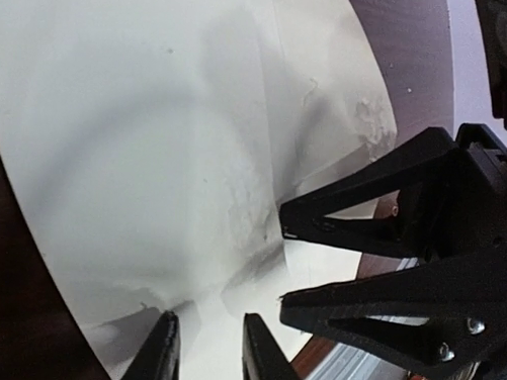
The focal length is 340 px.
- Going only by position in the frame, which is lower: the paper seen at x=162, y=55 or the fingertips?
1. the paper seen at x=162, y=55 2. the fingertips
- 2
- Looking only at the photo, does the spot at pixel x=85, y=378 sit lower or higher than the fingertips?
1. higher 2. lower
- 2
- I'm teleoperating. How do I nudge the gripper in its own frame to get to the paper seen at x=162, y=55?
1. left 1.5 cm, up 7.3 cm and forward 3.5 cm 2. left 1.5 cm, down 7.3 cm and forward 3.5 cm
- 1
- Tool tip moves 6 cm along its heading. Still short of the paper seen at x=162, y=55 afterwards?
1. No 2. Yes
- 1
